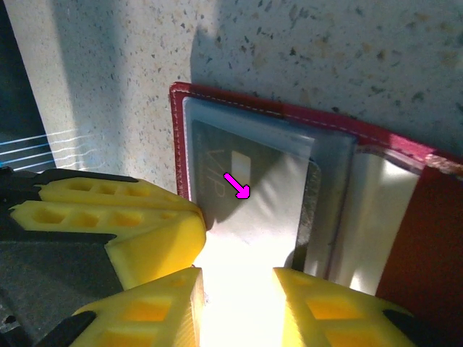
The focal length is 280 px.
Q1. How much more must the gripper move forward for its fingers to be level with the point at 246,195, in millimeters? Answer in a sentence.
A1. Along the tool axis, the point at 246,195 sits beyond the tool tip by 13 millimeters.

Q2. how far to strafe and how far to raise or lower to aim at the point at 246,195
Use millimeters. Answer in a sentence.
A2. Relative to where the gripper currently aims, the point at 246,195 lies 3 millimeters right and 25 millimeters up.

